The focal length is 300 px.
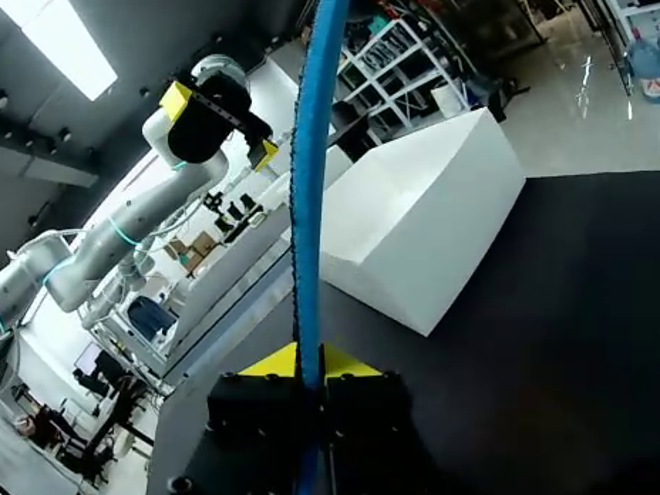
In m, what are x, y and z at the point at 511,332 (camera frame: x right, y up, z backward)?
(0.190, -0.090, -0.263)

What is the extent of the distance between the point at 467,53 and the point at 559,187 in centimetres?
320.4

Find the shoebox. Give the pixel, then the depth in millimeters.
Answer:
(433,219), 323 millimeters

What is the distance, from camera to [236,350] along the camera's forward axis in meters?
0.718

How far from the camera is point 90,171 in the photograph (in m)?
3.271

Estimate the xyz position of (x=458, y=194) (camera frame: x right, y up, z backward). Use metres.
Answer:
(0.157, 0.063, -0.335)

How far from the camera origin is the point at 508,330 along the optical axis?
0.874 ft

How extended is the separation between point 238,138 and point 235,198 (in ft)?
3.225

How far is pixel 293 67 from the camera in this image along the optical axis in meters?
4.341

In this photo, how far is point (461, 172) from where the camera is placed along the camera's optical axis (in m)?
0.334

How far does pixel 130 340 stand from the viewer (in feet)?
5.420

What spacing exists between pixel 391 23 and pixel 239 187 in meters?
2.813

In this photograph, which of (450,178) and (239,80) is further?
(239,80)

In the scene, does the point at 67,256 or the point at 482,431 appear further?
the point at 67,256

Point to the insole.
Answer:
(312, 169)

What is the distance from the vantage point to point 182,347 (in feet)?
3.696

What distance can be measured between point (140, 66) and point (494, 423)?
451.8 cm

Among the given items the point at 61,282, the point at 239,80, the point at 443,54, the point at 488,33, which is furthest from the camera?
the point at 488,33

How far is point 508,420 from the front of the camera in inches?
7.66
